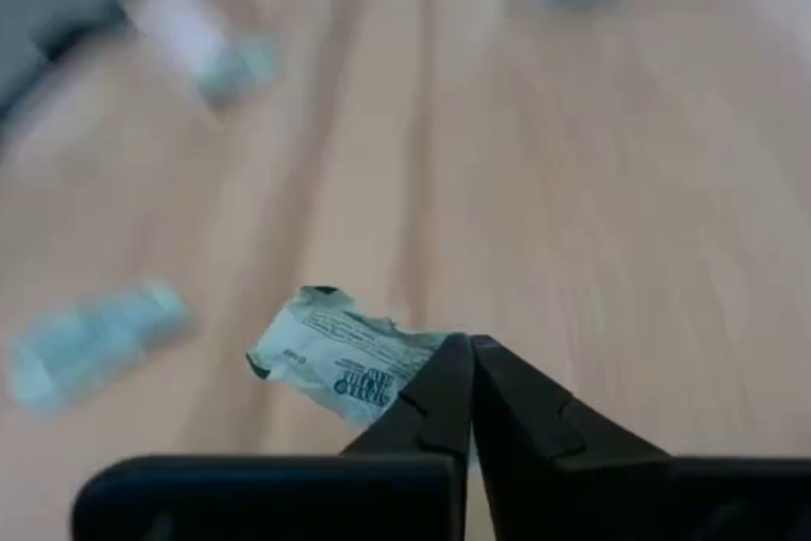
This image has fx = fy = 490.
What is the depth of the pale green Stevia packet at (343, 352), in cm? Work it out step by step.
Actual span ≈ 2.2 cm
Endpoints: (318, 404), (362, 315)
Apparent span = √((362 − 318)² + (404 − 315)²) = 99 px
Depth = focal length × actual span ÷ apparent span = 490 × 2.2 ÷ 99 = 10.9 cm
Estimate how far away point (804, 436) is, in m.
0.134
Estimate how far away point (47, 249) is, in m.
0.211
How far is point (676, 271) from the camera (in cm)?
17.4
